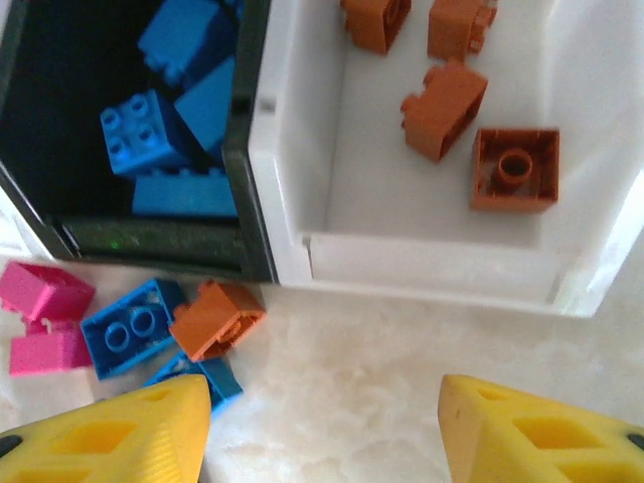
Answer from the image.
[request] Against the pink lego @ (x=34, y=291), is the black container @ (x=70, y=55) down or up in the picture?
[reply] up
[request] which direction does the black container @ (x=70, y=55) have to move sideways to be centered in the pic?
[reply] right
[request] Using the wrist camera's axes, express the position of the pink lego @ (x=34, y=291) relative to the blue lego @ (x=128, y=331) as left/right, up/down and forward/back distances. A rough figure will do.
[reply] left: 0.05 m / up: 0.02 m / forward: 0.01 m
